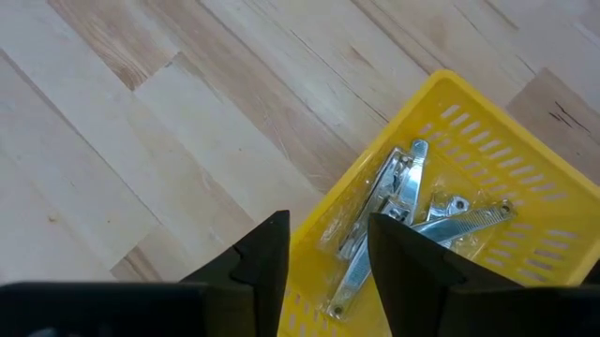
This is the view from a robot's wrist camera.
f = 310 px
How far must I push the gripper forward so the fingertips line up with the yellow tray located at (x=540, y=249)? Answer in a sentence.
Along the tool axis, the yellow tray located at (x=540, y=249) sits beyond the tool tip by 4.3 cm.
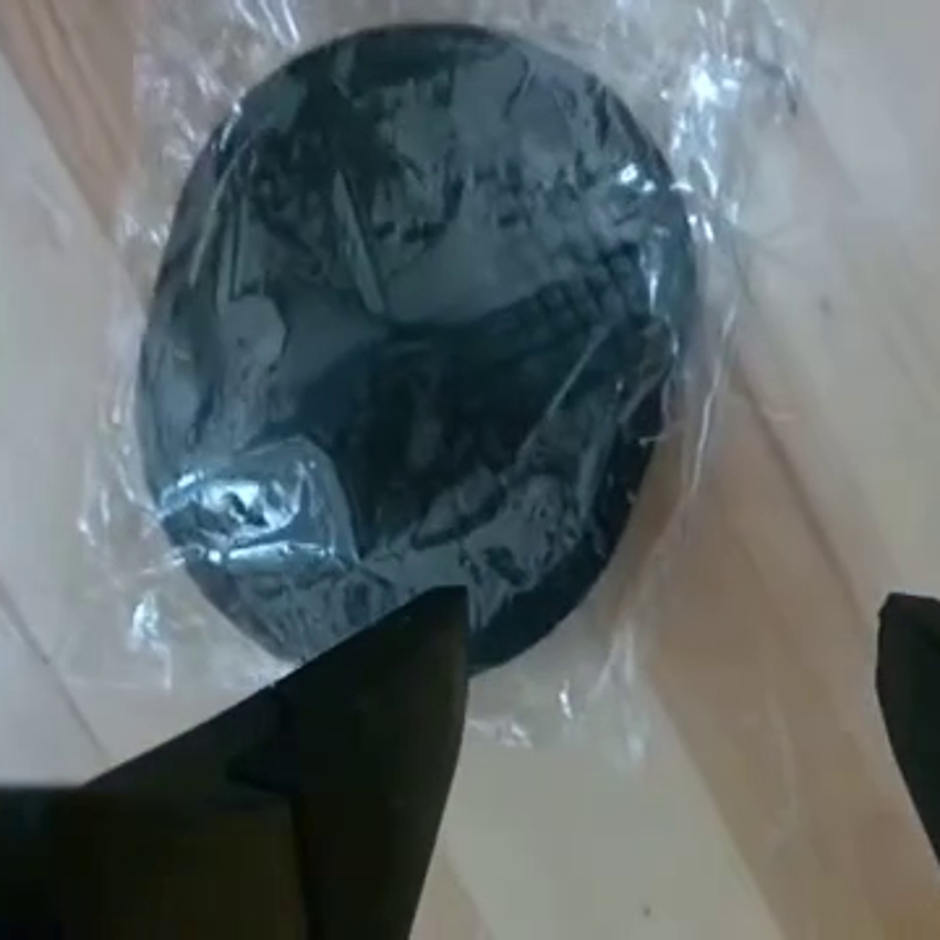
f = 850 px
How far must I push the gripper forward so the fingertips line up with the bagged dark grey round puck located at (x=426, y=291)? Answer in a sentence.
Along the tool axis, the bagged dark grey round puck located at (x=426, y=291) sits beyond the tool tip by 2.9 cm.
